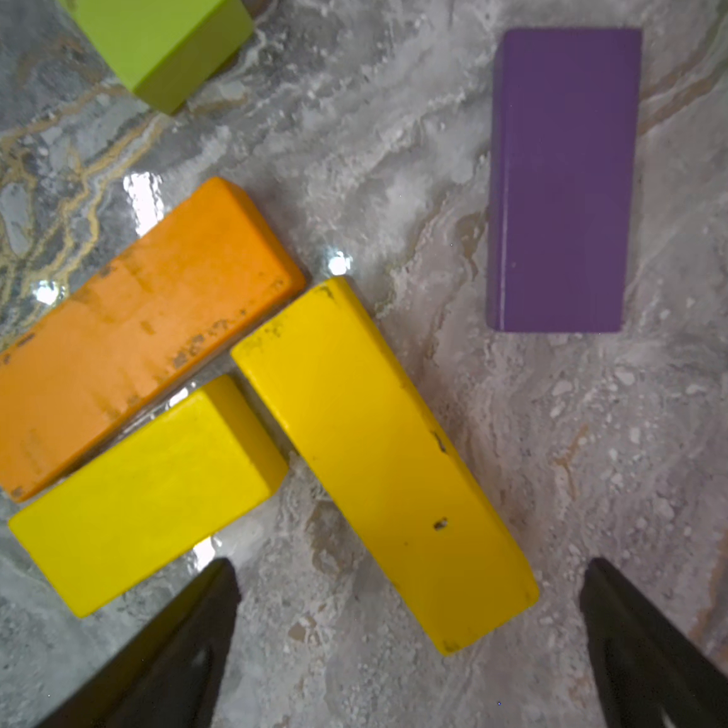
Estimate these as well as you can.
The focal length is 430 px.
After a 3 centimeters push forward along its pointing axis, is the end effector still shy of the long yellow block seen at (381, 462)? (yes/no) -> no
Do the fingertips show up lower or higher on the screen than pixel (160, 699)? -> The fingertips are higher in the picture.
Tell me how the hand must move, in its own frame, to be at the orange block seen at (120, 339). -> The gripper should go 6.6 centimeters to the left, 4.5 centimeters up and 2.5 centimeters forward.
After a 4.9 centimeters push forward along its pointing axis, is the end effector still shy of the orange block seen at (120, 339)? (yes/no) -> no
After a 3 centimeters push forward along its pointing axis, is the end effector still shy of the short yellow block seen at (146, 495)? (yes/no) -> no
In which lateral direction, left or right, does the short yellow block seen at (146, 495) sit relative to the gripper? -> From what I can see, left.
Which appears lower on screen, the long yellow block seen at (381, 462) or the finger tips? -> In the photo, the finger tips appear lower than the long yellow block seen at (381, 462).
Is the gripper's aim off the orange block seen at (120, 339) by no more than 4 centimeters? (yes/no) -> no
